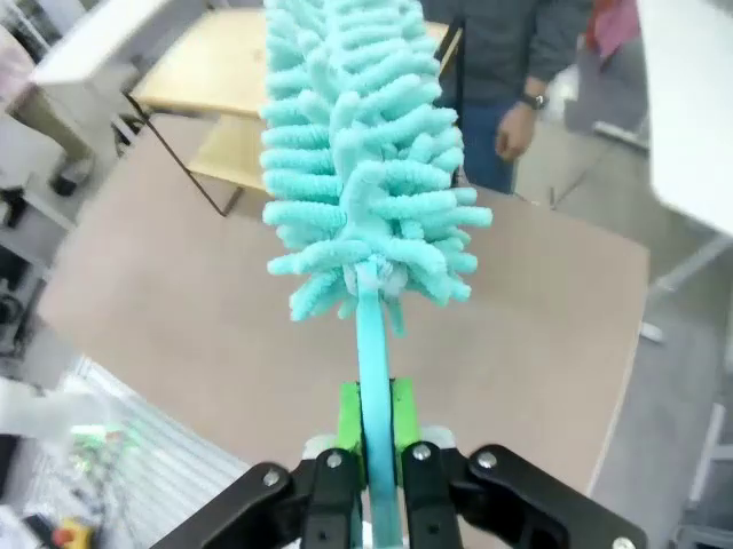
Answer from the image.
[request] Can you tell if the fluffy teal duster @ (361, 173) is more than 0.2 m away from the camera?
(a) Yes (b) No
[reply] b
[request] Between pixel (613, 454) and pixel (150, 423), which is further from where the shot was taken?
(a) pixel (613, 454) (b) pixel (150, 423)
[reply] a
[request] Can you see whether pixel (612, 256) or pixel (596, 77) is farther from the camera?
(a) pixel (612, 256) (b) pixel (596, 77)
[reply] b
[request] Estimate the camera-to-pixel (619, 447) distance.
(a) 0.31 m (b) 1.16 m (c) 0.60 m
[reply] b
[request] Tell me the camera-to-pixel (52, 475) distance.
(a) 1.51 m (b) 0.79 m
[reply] b
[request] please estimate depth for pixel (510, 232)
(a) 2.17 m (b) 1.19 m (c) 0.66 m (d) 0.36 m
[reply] c
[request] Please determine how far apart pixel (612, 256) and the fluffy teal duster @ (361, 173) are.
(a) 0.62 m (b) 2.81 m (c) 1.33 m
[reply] a
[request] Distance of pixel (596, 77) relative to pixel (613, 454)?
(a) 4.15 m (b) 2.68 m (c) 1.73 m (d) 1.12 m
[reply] c
